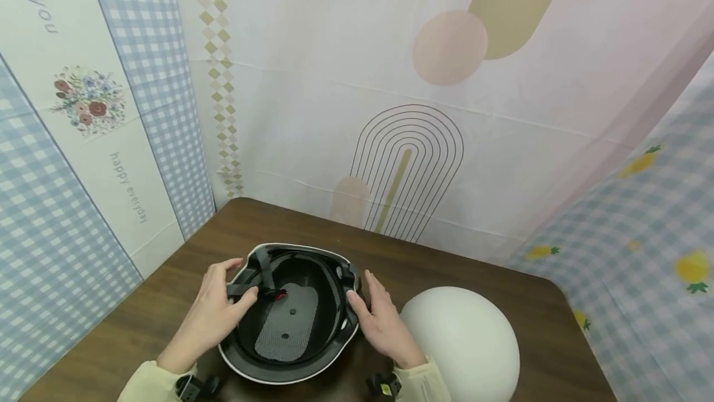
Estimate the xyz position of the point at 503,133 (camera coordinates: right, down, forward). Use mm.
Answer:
(303, -154, 542)

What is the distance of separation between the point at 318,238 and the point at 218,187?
321 mm

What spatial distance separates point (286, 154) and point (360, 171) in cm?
19.9

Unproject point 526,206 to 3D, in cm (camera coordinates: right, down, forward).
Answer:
(41.1, 1.3, 63.8)

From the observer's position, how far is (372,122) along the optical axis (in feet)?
1.953

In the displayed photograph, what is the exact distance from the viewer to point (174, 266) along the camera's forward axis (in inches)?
23.35

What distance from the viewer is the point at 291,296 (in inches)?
21.42

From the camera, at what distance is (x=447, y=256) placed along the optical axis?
2.476 feet

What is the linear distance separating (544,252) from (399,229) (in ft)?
1.291

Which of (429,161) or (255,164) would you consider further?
(255,164)

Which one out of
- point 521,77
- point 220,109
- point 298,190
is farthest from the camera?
point 298,190

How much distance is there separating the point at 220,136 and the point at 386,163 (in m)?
0.412

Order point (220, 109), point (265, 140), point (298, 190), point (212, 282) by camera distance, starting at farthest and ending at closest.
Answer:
1. point (298, 190)
2. point (265, 140)
3. point (220, 109)
4. point (212, 282)

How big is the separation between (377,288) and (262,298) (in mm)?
211

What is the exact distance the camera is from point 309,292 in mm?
551

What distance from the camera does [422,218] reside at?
0.733 meters

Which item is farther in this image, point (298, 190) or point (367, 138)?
point (298, 190)

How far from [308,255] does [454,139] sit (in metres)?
0.408

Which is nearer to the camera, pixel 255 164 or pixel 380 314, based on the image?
pixel 380 314

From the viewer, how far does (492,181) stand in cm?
61.4

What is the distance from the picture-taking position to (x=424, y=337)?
506 millimetres

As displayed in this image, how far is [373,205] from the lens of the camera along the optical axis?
2.416ft

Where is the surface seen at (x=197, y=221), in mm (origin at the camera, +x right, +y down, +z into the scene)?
(-394, 55, 664)
